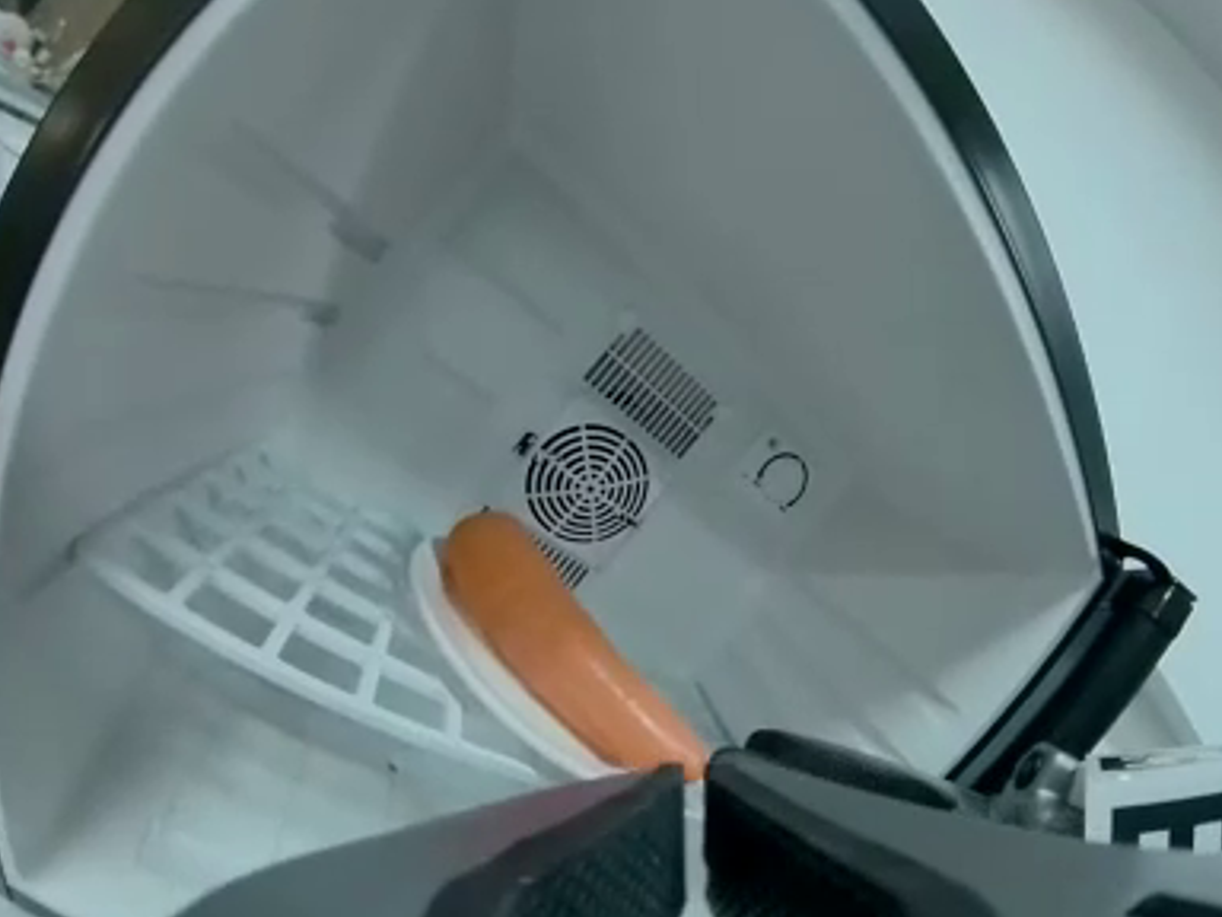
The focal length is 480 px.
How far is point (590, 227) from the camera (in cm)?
26.1
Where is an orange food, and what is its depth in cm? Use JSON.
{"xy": [504, 584], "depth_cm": 22.2}
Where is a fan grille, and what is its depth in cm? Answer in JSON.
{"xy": [590, 476], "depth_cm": 31.7}
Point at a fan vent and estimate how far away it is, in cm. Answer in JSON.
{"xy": [638, 374], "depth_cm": 30.6}
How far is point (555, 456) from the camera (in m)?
0.305
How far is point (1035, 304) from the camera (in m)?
0.129
